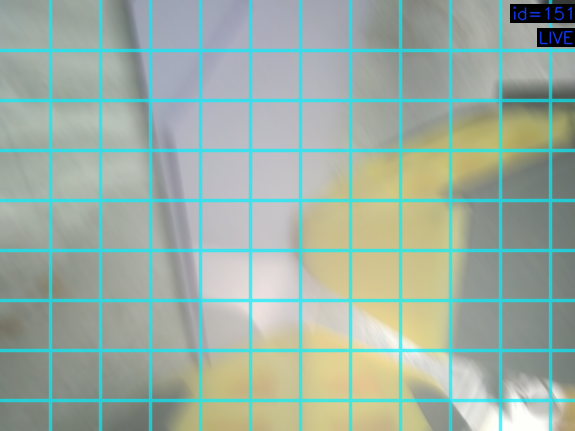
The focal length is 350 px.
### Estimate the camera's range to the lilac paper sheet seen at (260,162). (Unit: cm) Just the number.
8.1

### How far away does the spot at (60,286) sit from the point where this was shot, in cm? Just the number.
5.6

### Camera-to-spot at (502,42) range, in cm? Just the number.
19.5

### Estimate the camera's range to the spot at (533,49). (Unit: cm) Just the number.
24.0

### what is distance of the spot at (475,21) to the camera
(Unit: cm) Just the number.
16.4

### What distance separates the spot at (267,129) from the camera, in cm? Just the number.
8.1

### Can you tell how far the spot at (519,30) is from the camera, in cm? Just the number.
21.4

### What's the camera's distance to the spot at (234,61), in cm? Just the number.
7.3

